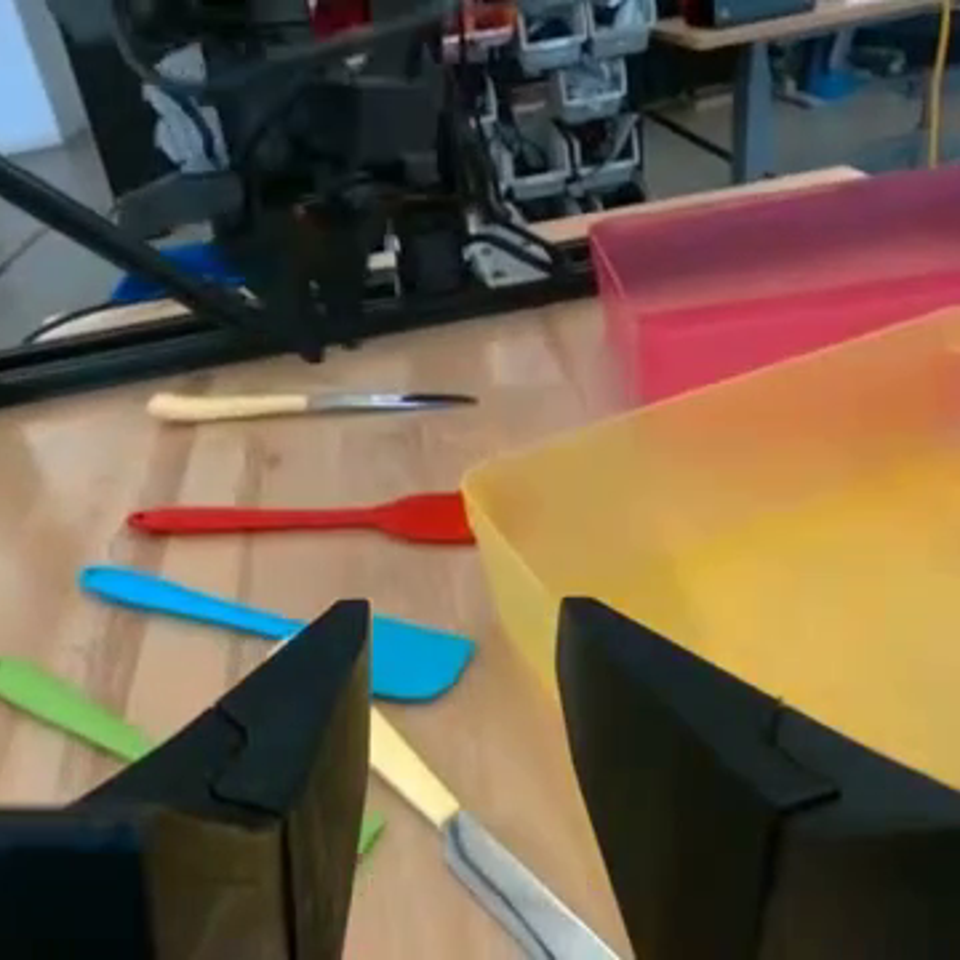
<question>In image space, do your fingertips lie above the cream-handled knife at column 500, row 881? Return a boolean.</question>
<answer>True.</answer>
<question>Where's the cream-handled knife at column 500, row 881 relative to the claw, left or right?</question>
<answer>In this image, the cream-handled knife at column 500, row 881 sits on the gripper's right.</answer>
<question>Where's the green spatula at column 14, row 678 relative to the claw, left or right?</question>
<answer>In this image, the green spatula at column 14, row 678 sits on the gripper's left.</answer>
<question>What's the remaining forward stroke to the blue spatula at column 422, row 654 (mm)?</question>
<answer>In the gripper's forward direction, the gap from the tips to the blue spatula at column 422, row 654 measures 207 mm.</answer>
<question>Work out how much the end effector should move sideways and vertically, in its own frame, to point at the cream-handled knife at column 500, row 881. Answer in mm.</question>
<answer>To line the gripper up with the cream-handled knife at column 500, row 881 in its own frame, it should move 27 mm right and 150 mm down.</answer>
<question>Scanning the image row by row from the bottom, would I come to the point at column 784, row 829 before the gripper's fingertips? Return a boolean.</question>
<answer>True.</answer>
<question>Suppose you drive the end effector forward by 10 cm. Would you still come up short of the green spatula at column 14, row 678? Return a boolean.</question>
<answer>True</answer>
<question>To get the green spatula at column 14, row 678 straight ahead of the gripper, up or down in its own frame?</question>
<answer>To aim directly at the green spatula at column 14, row 678, the end effector must shift, in its own frame, down.</answer>
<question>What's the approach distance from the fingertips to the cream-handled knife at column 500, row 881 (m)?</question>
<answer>For the fingertips to be even with the cream-handled knife at column 500, row 881, the arm must advance 0.108 m.</answer>
